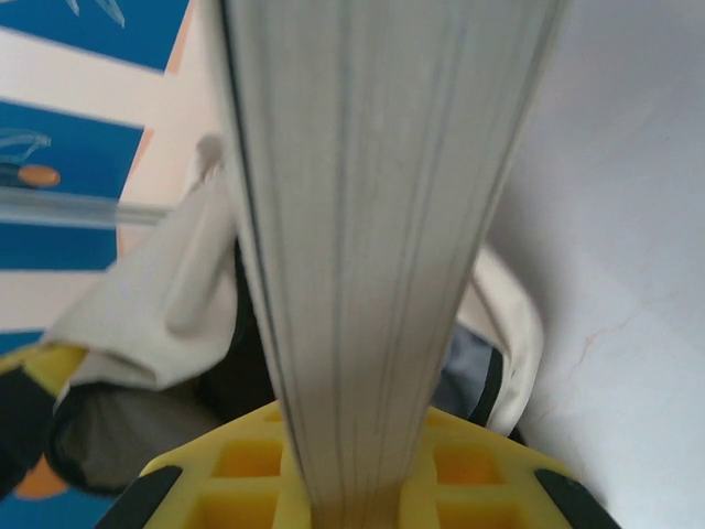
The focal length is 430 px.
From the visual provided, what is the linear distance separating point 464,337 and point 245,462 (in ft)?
0.81

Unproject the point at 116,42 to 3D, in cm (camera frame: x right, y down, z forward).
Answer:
(-29.5, -28.0, 54.2)

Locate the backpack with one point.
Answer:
(155, 298)

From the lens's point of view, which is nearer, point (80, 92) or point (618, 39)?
point (618, 39)

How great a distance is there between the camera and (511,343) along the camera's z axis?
27.2cm

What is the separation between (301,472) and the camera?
0.06 metres

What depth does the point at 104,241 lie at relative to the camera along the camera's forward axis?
33.96 inches

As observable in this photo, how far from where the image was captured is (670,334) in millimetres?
222

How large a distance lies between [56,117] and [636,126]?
0.73 meters

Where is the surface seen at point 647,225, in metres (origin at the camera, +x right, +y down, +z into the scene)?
(0.162, -0.020, 0.232)

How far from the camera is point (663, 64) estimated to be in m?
0.23

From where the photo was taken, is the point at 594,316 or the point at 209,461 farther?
the point at 594,316

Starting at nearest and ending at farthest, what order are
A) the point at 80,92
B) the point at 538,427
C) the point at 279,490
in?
1. the point at 279,490
2. the point at 538,427
3. the point at 80,92

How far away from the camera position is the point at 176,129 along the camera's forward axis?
0.71 meters

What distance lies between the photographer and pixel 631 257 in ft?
0.78

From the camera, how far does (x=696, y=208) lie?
0.705 feet

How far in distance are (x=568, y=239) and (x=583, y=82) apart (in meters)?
0.10

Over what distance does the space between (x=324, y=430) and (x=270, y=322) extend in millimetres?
18
